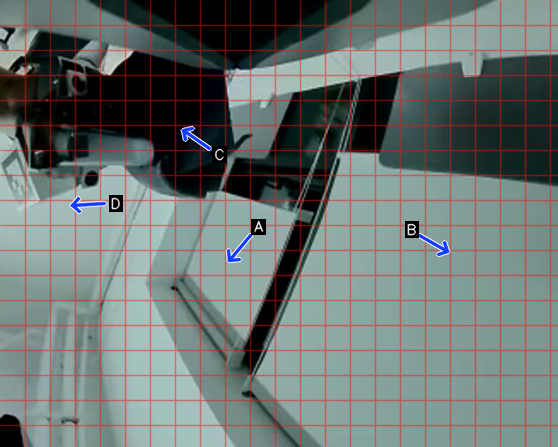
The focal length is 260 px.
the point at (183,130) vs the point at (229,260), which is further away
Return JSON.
{"value": "point at (229,260)"}
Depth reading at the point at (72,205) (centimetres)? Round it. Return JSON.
{"value_cm": 187}
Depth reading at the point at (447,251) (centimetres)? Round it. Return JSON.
{"value_cm": 53}
